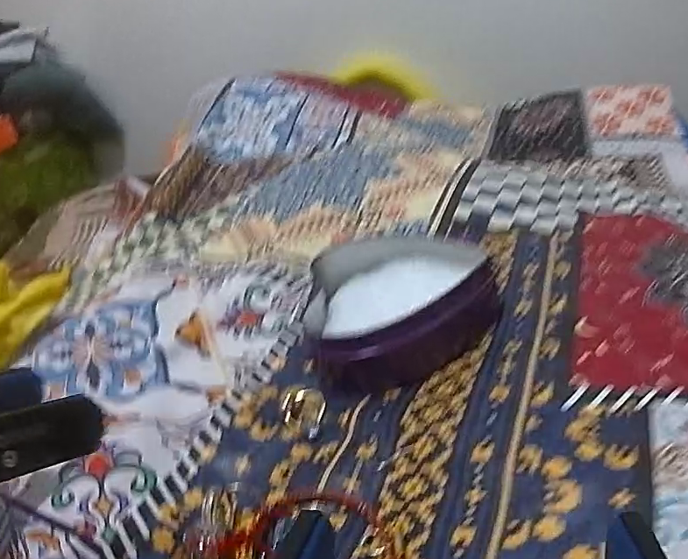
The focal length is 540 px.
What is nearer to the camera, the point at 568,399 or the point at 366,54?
the point at 568,399

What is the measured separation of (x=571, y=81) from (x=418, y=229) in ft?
4.035

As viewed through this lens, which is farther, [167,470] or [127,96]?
[127,96]

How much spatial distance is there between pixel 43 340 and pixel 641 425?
0.317m

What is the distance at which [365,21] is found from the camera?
55.12 inches

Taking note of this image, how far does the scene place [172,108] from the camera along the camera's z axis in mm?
1678

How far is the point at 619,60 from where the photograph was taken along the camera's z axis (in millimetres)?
1253

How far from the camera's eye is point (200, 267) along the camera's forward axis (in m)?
0.379

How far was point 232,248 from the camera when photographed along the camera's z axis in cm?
39.5

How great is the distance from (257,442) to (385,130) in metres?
0.526

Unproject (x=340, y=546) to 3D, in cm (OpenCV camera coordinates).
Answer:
(-0.4, 9.1, 17.2)

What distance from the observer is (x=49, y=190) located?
1593 mm

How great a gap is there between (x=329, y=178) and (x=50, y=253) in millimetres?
922

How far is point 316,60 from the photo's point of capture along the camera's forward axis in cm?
149.3

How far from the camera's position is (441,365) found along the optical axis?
24.7cm

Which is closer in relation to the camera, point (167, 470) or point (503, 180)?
point (167, 470)

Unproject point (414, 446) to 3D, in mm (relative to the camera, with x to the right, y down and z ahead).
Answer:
(27, 65, 205)
